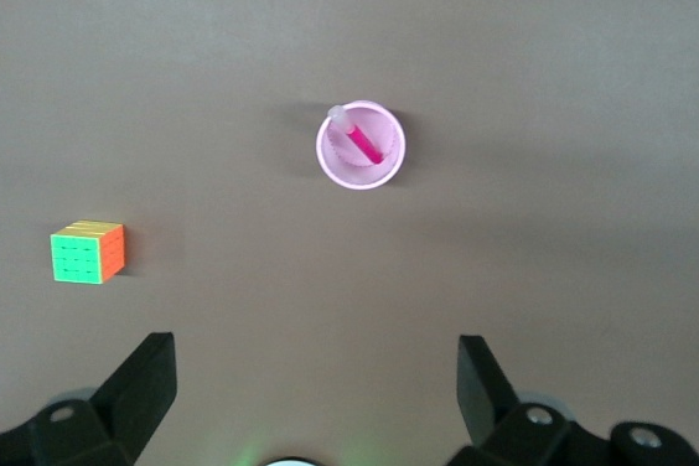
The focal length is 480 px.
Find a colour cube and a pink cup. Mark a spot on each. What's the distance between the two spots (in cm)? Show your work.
Colour cube: at (88, 249), depth ≈ 56.9 cm
Pink cup: at (366, 177), depth ≈ 53.5 cm
Gap in the image plane ≈ 34.0 cm
Depth gap = 56.9 - 53.5 = 3.4 cm
Total distance = √(gap in the image plane² + depth gap²) = √(34.0² + 3.4²) = 34.2 cm
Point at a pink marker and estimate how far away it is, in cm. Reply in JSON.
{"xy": [338, 115], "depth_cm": 47.0}
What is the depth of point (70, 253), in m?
0.571
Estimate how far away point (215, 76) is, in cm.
57.6
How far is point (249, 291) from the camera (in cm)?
63.7
